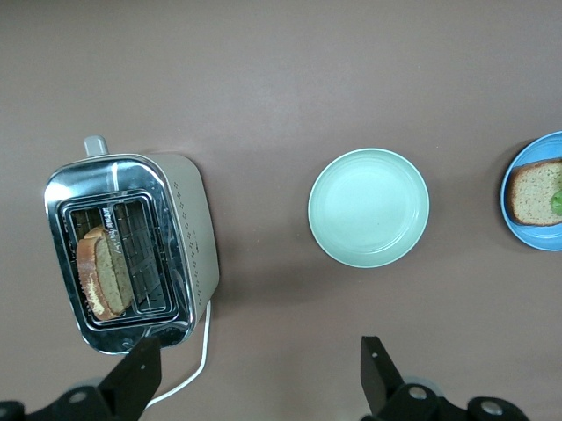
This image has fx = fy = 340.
What's the camera's distance to point (126, 117)? Give it in cm.
=> ~56.0 centimeters.
Let me know the depth of point (544, 191). Give it in cm.
=> ~54.7 centimeters.
please estimate depth for point (479, 339)
Give it in cm.
=> ~61.5 centimeters.
How far is point (450, 29) from me, looking through this camera? Give it in cm.
=> ~53.2 centimeters.
Compared to point (228, 48), how much farther from the lens is point (222, 397)? Give it in cm.
=> ~9.9 centimeters.
What distance is there between point (450, 29) and point (544, 191)? Give it in cm.
=> ~30.1 centimeters.
